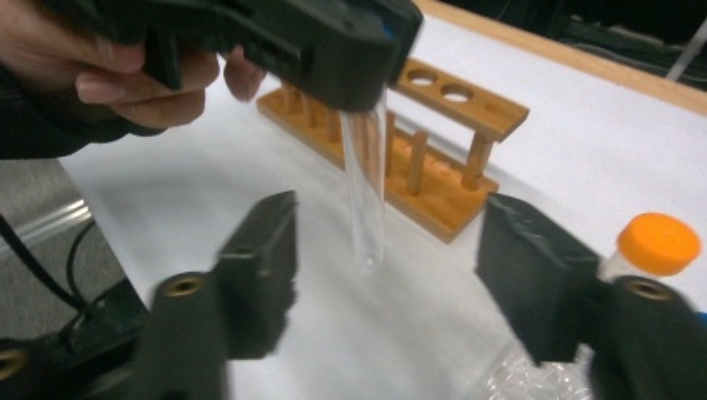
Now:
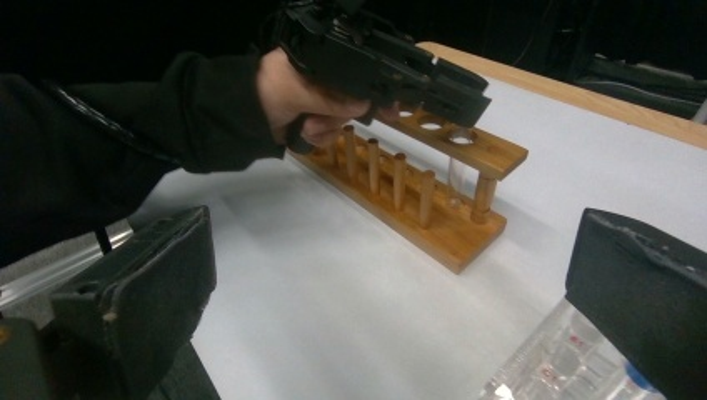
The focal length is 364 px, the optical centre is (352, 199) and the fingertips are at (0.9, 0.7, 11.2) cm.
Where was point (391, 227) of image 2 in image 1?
[377, 195]
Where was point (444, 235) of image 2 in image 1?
[434, 203]
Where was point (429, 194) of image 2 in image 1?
[419, 158]
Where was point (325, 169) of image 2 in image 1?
[304, 131]
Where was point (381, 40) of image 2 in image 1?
out of view
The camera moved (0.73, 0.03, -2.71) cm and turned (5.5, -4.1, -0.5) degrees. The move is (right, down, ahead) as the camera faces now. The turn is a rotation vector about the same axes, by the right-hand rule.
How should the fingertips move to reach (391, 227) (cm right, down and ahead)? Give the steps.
In image 1: (377, 195)
Lens distortion: small, but the parallax is too slight for a reliable depth
Depth ≈ 32.6 cm
Right of the camera = (x - centre x) · depth / focal length = (391 - 352) · 32.6 / 364 = 3.5 cm
Down from the camera = (y - centre y) · depth / focal length = (227 - 199) · 32.6 / 364 = 2.5 cm
From the fingertips = (right, down, depth) - fingertips = (3.5, 2.5, 32.6) - (0.9, 0.7, 11.2) = (2.6, 1.8, 21.4) cm
Would closing now pinch that exact spot? no
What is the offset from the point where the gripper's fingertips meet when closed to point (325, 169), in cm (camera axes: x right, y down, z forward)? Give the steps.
In image 1: (304, 131)
Lens distortion: small
With the camera's turn undone = (304, 131) rotated by (-5.5, 4.1, 0.5) degrees = (331, 167)
Disparity in x = 331 - 325 = 6 px, too small to triangulate
Depth ≈ 37.2 cm
Right of the camera = (x - centre x) · depth / focal length = (325 - 352) · 37.2 / 364 = -2.8 cm
Down from the camera = (y - centre y) · depth / focal length = (169 - 199) · 37.2 / 364 = -3.1 cm
From the fingertips = (right, down, depth) - fingertips = (-2.8, -3.1, 37.2) - (0.9, 0.7, 11.2) = (-3.7, -3.8, 26.0) cm
Would closing now pinch that exact spot? no
